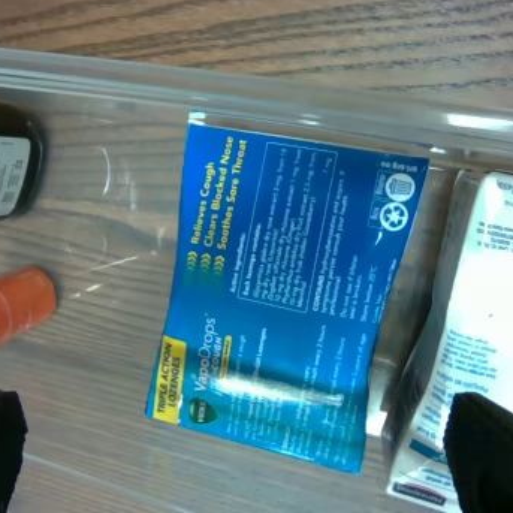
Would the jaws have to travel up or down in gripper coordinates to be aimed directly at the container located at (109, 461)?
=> down
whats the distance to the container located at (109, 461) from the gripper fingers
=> 173 mm
